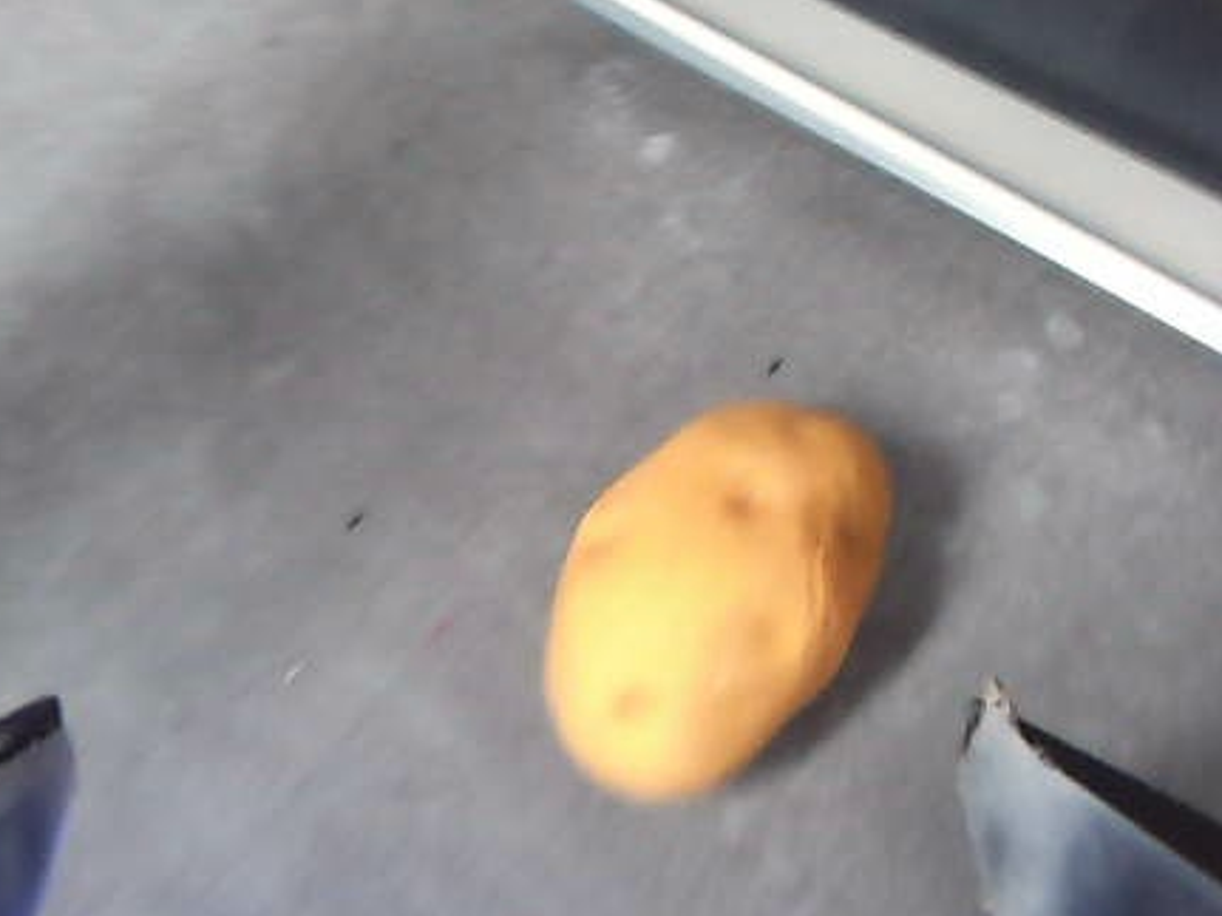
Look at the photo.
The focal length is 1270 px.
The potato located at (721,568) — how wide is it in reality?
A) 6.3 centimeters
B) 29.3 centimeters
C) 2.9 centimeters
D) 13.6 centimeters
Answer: A)
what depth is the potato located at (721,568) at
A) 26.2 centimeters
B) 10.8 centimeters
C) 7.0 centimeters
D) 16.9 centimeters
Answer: A)
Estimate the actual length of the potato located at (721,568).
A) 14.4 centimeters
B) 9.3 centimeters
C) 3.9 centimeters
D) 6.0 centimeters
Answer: B)
